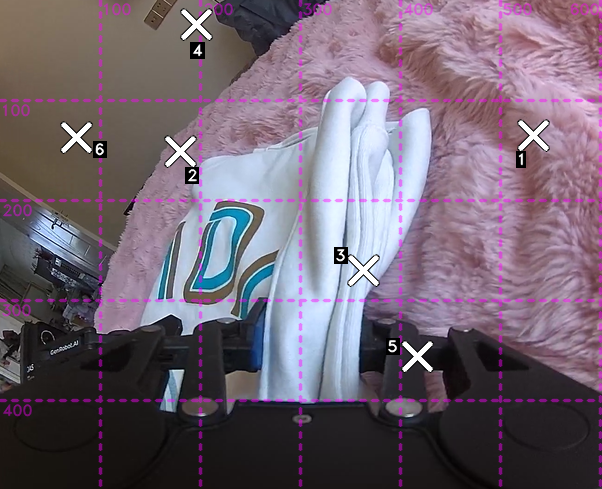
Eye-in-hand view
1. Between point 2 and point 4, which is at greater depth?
point 4
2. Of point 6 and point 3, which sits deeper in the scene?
point 6
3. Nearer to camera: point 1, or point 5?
point 5
